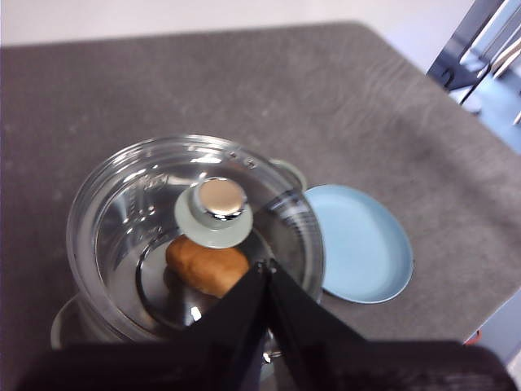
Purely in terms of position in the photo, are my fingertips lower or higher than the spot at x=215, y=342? In the photo, the fingertips appear higher than the spot at x=215, y=342.
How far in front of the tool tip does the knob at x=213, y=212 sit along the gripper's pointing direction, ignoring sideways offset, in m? That'd be 0.172 m.
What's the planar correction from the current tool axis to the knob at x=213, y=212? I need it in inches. Shift 1.8 in to the left and 2.0 in down.
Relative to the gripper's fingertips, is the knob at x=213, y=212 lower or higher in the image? The knob at x=213, y=212 is higher in the image.
